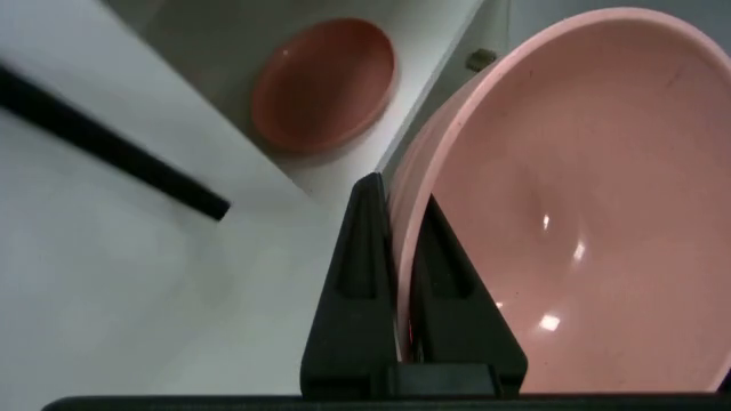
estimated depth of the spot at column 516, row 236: 16.4 centimeters
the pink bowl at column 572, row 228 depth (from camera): 16.8 centimeters
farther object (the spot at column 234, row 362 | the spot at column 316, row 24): the spot at column 316, row 24
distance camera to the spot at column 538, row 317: 16.7 centimeters
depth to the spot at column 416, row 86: 38.0 centimeters
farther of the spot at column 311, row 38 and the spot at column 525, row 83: the spot at column 311, row 38
